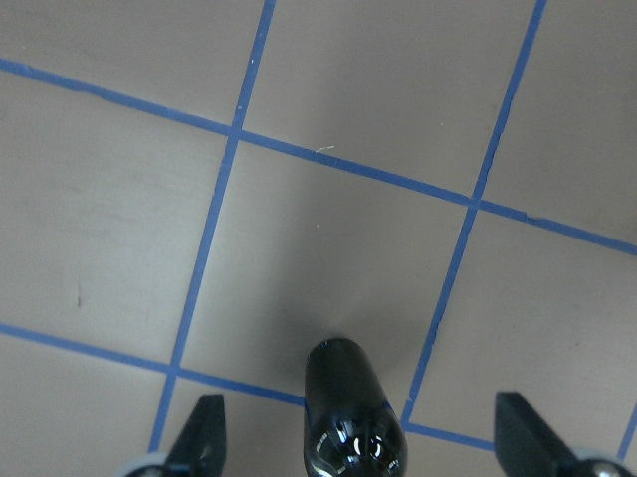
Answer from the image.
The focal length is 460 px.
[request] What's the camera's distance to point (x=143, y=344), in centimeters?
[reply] ~45.4 cm.
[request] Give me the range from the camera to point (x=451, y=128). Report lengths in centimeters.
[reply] ~44.4 cm.
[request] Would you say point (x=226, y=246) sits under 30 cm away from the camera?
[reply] Nope.
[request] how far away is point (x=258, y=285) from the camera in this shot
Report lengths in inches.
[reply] ~17.8 in.
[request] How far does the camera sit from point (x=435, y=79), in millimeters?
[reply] ~437 mm.
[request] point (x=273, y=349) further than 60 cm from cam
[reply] Nope.
